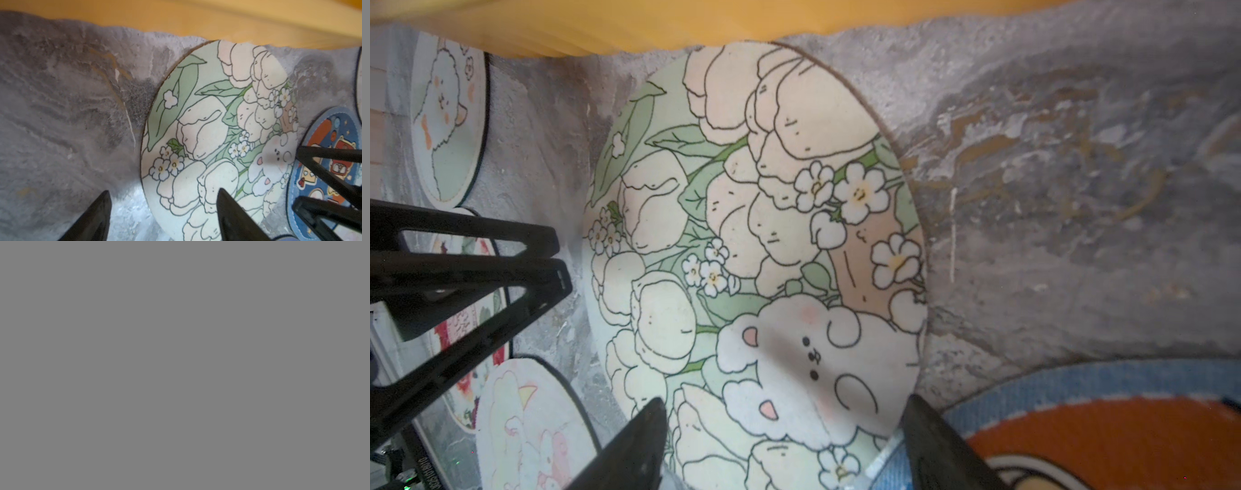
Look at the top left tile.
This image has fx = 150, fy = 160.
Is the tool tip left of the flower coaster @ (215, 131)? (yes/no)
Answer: Yes
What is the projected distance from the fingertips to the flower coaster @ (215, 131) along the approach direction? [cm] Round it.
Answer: About 4 cm
